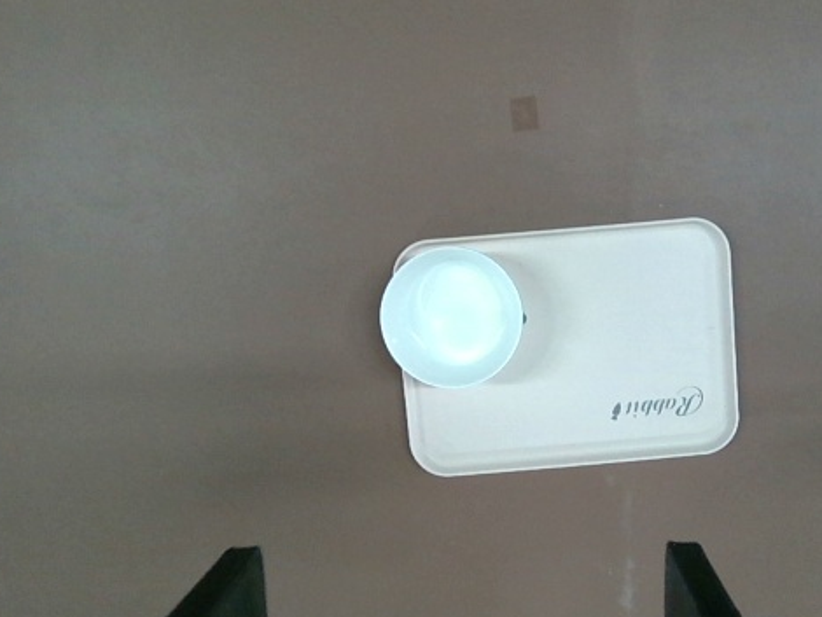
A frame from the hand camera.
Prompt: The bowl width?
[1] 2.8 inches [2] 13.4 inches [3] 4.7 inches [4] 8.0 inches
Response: [3] 4.7 inches

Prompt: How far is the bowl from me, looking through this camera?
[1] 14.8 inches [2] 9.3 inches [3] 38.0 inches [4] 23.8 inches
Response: [4] 23.8 inches

